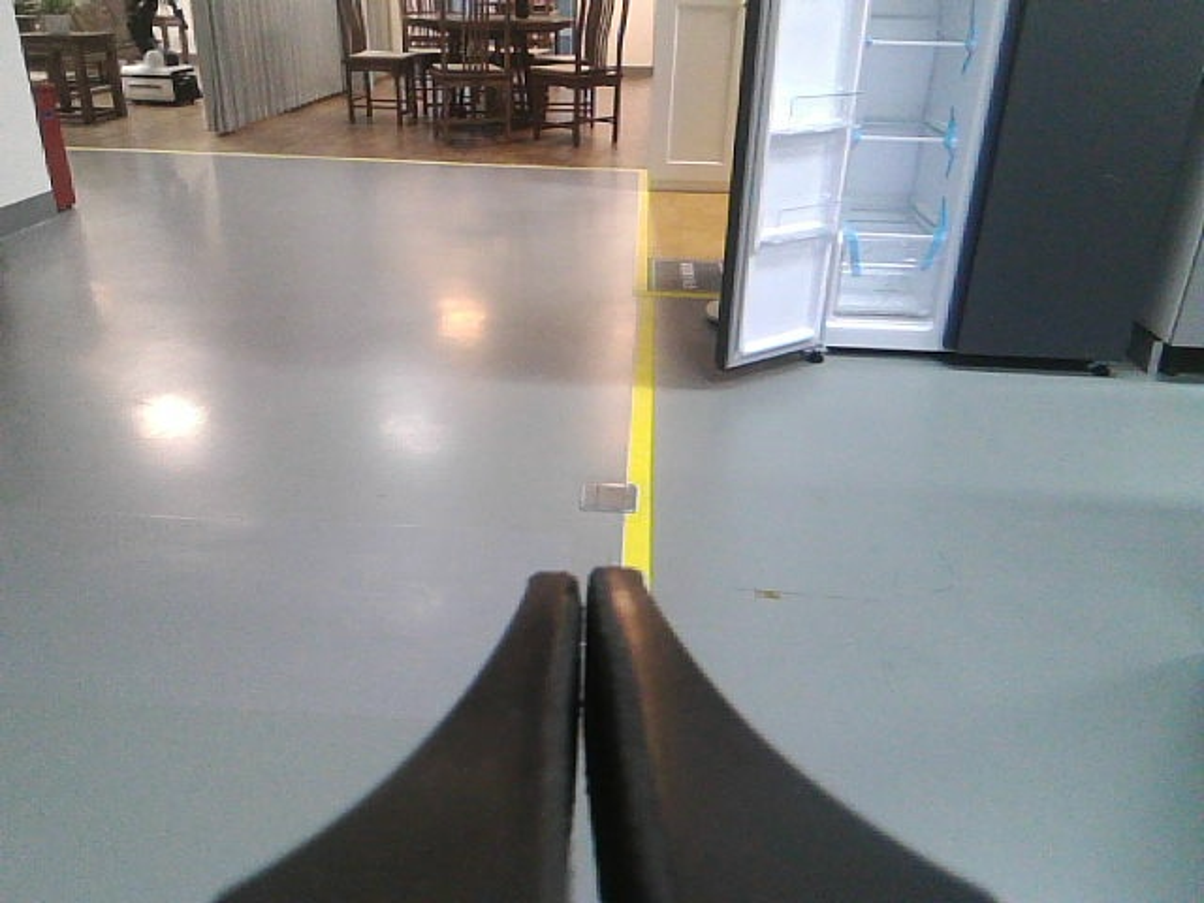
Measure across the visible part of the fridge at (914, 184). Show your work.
Physical size: about 116.8 cm
Endpoints: (732, 184), (1171, 184)
Apparent size = 1171 - 732 = 439 px
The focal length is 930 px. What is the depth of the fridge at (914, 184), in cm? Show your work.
Depth = focal length * physical size / apparent size = 930 * 116.8 / 439 = 247.4 cm
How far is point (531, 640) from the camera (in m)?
0.097
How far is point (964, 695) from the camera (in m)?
1.433
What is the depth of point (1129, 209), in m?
2.483
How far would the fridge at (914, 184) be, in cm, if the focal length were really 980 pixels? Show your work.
Depth = focal length * physical size / apparent size = 980 * 116.8 / 439 = 260.7 cm
